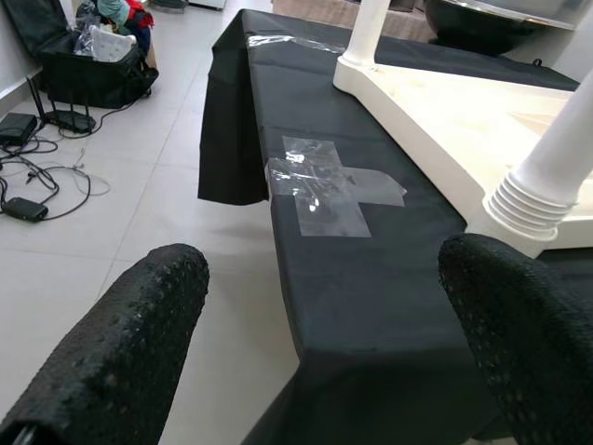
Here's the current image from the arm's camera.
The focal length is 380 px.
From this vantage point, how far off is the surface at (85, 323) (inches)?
2.6 in from the camera.

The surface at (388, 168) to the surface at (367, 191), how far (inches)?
Around 2.2 in.

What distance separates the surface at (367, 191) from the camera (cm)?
It's about 33.7 cm away.

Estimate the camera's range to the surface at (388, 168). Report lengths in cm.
Depth: 37.7 cm.

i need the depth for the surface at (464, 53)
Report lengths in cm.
Roughly 94.7 cm.

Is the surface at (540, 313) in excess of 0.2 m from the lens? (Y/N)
N.

